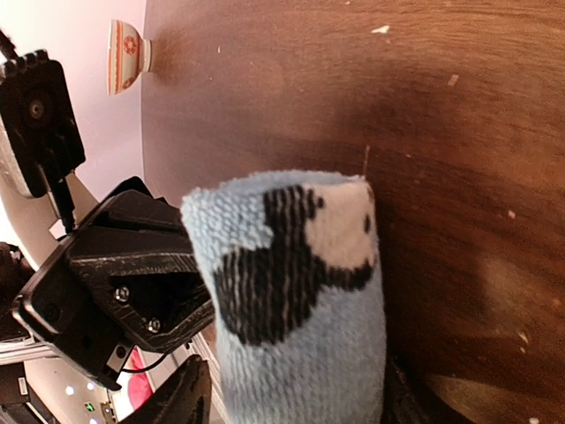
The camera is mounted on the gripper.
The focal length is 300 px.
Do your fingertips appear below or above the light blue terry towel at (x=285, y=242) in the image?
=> Below.
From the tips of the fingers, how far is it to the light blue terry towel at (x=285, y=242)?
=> Approximately 6.2 centimeters.
